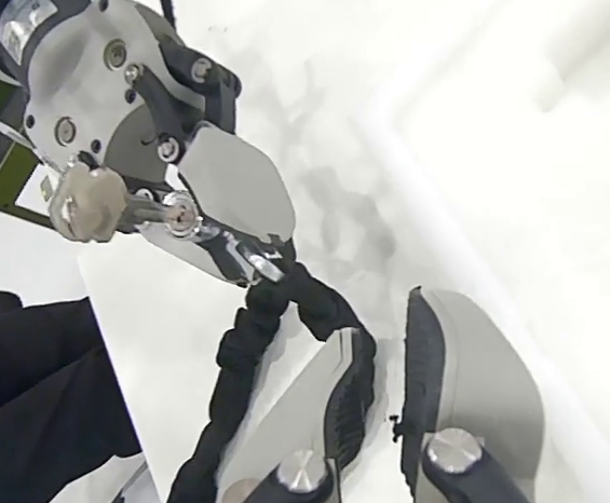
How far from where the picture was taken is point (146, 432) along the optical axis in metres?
0.399

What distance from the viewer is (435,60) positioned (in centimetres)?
25.4

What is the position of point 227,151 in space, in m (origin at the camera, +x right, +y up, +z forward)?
(-0.030, 0.038, 0.215)

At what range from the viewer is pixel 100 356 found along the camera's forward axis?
2.265 ft

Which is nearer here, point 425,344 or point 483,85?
point 425,344

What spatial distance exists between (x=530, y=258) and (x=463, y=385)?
0.124m

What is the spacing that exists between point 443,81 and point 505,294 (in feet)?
0.368

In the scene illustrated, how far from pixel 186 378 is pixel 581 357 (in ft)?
0.945

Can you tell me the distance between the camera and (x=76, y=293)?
5.786ft

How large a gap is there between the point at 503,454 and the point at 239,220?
5.58 inches

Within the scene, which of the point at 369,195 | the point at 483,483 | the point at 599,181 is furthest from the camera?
the point at 369,195

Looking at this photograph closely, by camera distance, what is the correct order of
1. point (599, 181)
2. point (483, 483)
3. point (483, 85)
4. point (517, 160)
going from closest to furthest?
point (483, 483), point (599, 181), point (517, 160), point (483, 85)

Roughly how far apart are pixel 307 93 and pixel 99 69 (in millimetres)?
166

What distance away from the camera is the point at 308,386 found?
0.106m

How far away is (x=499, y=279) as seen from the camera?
0.201m

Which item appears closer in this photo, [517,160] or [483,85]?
[517,160]

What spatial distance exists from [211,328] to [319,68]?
195 mm

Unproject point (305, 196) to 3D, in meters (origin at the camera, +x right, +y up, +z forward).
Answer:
(-0.001, 0.035, 0.347)

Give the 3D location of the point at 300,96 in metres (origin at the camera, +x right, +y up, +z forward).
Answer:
(-0.004, 0.105, 0.376)

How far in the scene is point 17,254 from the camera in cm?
212.9

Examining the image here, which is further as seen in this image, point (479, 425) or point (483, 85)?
point (483, 85)

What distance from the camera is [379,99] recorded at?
269 millimetres

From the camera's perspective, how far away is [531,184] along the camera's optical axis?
20.7 cm
